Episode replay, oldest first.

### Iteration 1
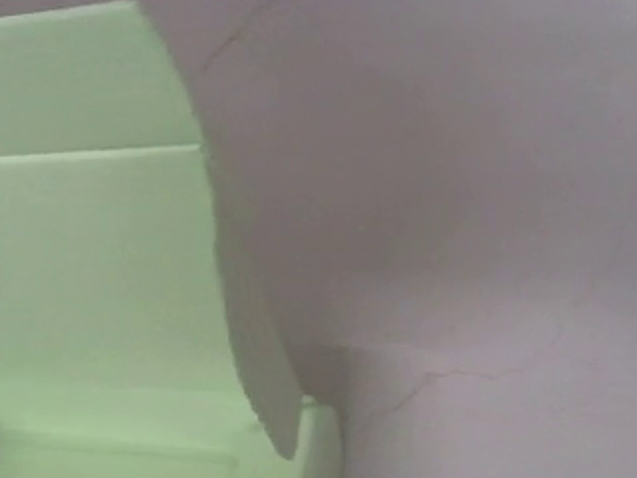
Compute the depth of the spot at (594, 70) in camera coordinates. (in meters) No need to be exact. 0.28
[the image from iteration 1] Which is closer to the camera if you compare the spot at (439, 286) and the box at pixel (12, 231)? box at pixel (12, 231)
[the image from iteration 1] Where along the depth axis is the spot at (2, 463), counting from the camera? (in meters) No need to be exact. 0.29

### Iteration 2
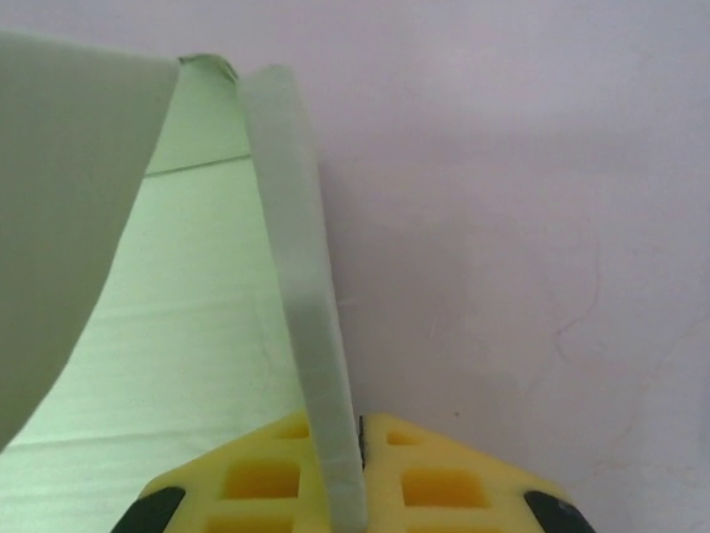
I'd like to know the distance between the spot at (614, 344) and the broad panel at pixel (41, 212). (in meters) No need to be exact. 0.10
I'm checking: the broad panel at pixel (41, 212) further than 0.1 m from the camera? no

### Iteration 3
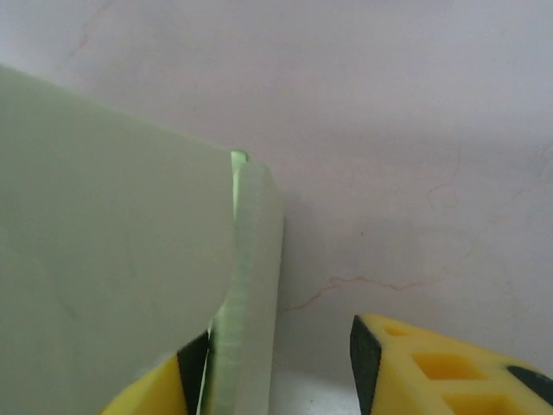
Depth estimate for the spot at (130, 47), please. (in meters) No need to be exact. 0.16
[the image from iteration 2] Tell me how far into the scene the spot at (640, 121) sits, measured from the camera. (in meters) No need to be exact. 0.10

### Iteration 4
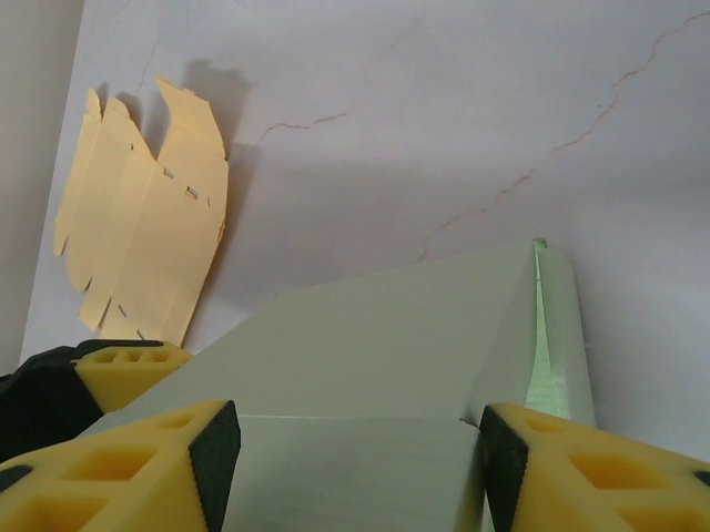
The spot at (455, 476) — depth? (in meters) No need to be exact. 0.08
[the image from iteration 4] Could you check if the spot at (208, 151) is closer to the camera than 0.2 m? no
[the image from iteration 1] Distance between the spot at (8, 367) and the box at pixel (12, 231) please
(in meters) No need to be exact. 0.08
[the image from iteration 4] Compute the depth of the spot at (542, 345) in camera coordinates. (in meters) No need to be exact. 0.17
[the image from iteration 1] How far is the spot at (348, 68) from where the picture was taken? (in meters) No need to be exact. 0.31
